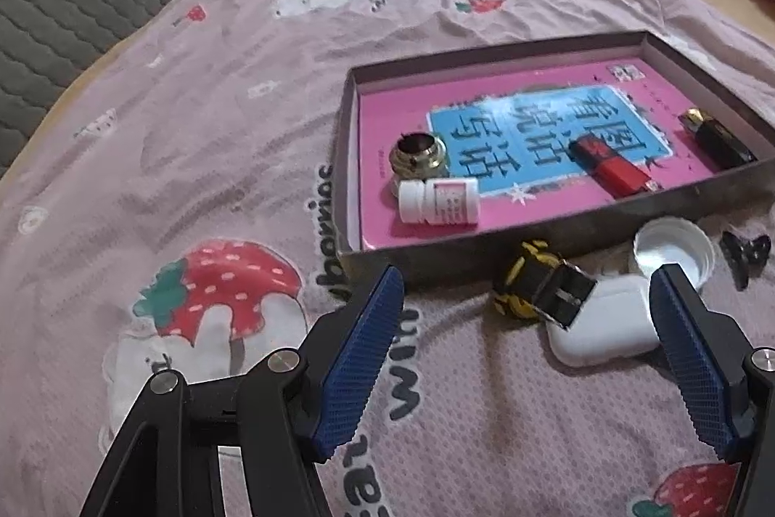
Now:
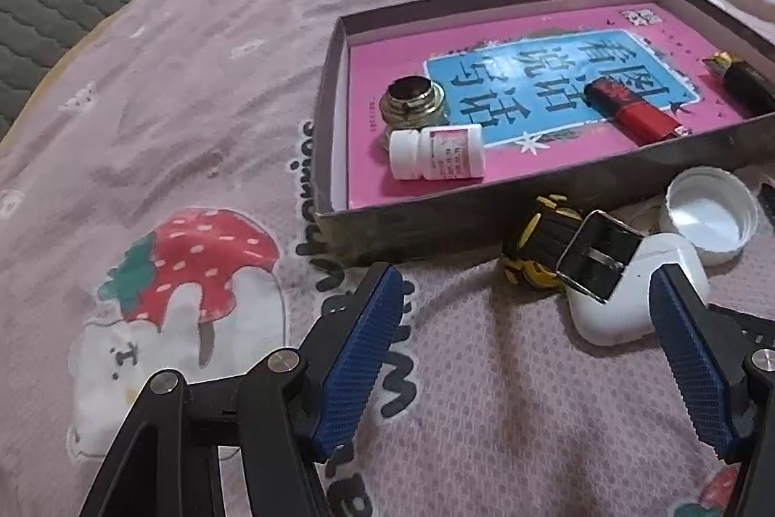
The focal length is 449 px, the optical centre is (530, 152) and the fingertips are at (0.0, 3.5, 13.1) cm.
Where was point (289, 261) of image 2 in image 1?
[311, 289]
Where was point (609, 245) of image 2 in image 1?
[572, 286]
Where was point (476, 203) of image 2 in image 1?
[471, 247]
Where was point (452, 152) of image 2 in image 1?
[452, 202]
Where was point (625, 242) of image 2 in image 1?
[583, 285]
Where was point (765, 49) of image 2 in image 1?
[737, 106]
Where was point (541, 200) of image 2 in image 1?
[525, 246]
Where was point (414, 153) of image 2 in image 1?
[420, 201]
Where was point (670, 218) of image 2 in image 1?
[636, 261]
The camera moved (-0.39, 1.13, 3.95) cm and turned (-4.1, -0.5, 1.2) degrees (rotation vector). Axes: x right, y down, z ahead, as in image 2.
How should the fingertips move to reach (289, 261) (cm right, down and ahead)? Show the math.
Match in image 1: (311, 289)
Lens distortion: large, but it has little effect on this depth
Corrected for the turn = (311, 289) rotated by (4.1, 0.5, -1.2) degrees = (322, 258)
Disparity in x = 322 - 289 = 33 px
Pixels from centre = 322 - 530 = -208 px
Depth = (focal length * move right - pixels from centre * move ahead) / disparity = (449 * (-0.39) - (-208) * 3.95) / 33 = (-175.11 - (-821.6)) / 33 = 646.49 / 33 = 19.6 cm
Right of the camera: about -12.0 cm
Down from the camera: about 5.4 cm
From the fingertips = (right, down, depth) - fingertips = (-12.0, 5.4, 19.6) - (0.0, 3.5, 13.1) = (-12.0, 1.9, 6.5) cm
Between the fingers? no
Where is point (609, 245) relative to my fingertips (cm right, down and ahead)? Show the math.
Match in image 1: (572, 286)
Lens distortion: small
Corrected for the turn = (572, 286) rotated by (4.1, 0.5, -1.2) degrees = (578, 251)
Disparity in x = 578 - 609 = -31 px
Pixels from centre = 578 - 530 = 48 px
Depth = (focal length * move right - pixels from centre * move ahead) / disparity = (449 * (-0.39) - 48 * 3.95) / (-31) = (-175.11 - 189.6) / (-31) = -364.71 / (-31) = 11.8 cm
Right of the camera = (x - centre x) * depth / focal length = (609 - 530) * 11.8 / 449 = 2.1 cm
Down from the camera = (y - centre y) * depth / focal length = (245 - 152) * 11.8 / 449 = 2.4 cm
From the fingertips = (right, down, depth) - fingertips = (2.1, 2.4, 11.8) - (0.0, 3.5, 13.1) = (2.1, -1.1, -1.3) cm
Between the fingers? maybe
